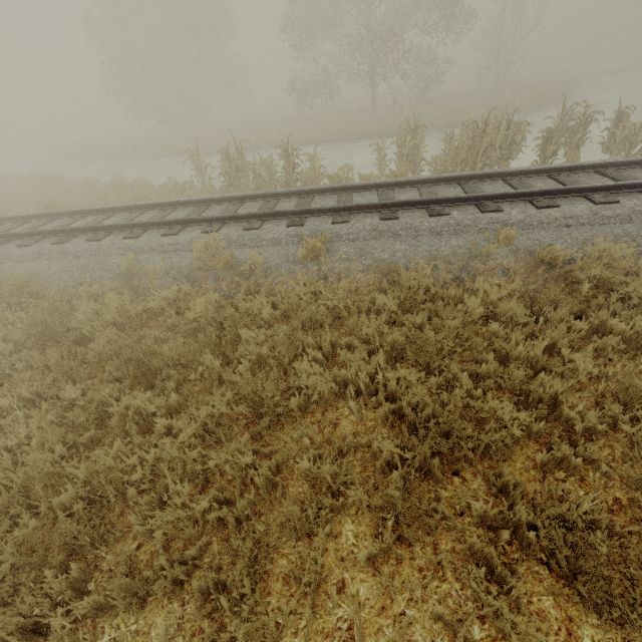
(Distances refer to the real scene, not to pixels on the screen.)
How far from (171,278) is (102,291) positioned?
1472 millimetres

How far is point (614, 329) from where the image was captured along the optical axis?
13.3 ft

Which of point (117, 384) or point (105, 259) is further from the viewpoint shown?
point (105, 259)

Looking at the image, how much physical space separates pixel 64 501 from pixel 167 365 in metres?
1.97

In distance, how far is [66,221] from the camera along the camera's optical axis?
925 centimetres

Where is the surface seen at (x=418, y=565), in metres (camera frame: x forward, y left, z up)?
(2.59, -0.79, -1.97)

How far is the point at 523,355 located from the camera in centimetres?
386

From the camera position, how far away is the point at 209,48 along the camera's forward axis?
26969 mm

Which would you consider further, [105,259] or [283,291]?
[105,259]

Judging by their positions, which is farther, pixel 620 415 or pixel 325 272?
pixel 325 272

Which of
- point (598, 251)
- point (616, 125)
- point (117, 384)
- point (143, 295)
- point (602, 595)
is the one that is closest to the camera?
point (602, 595)

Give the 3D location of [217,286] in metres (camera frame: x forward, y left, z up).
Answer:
(5.97, 1.93, 0.64)

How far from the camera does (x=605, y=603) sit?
6.89ft

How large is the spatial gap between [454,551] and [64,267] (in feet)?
28.2

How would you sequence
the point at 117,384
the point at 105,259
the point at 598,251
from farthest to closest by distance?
the point at 105,259, the point at 598,251, the point at 117,384

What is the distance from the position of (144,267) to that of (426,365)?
19.0 ft

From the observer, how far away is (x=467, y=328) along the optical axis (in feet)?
13.3

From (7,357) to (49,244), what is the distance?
4.27 meters

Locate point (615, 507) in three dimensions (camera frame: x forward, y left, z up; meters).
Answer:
(2.75, -2.52, -1.59)

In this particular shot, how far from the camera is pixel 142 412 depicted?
3.84m

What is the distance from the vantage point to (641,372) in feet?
12.4

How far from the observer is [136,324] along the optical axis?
5.68 m
